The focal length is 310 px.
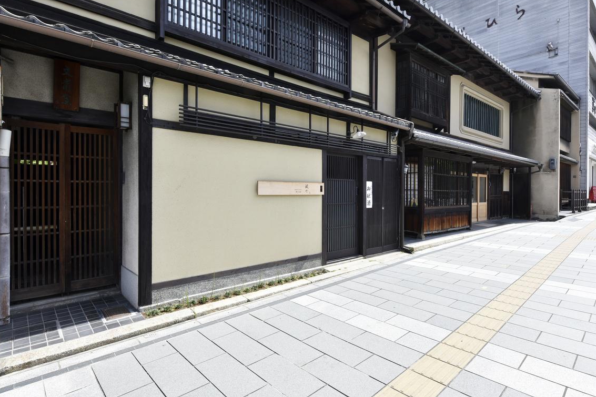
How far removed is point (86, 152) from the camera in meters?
5.21

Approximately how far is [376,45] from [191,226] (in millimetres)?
7569

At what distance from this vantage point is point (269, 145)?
6183mm

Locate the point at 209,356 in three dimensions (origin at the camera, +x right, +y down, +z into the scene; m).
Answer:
(-1.03, 1.85, 3.71)

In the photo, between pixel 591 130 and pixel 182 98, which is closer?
pixel 182 98

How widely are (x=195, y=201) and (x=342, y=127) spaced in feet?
13.7

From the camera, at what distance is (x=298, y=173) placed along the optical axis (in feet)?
22.0

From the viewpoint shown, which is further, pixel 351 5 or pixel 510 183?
pixel 510 183

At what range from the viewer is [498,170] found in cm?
1759

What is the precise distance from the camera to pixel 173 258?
498cm

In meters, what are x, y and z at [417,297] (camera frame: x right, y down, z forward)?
(2.15, 1.78, 5.65)

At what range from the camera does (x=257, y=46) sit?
6.44 meters

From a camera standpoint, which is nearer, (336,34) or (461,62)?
(336,34)

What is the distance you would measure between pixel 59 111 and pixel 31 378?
362 cm

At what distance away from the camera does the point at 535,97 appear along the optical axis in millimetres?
17736

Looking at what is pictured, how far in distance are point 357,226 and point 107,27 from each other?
6.66 metres

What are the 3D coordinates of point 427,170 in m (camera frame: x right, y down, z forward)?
(4.78, -1.05, 11.45)

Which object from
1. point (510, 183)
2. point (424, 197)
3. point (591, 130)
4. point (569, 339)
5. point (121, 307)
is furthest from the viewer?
point (591, 130)

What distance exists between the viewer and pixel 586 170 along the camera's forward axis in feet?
78.7

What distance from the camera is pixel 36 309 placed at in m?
4.77

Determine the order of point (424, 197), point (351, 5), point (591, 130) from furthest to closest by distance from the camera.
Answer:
point (591, 130) > point (424, 197) > point (351, 5)

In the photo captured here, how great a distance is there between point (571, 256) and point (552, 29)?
25142mm

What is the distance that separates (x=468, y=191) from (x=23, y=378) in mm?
14576
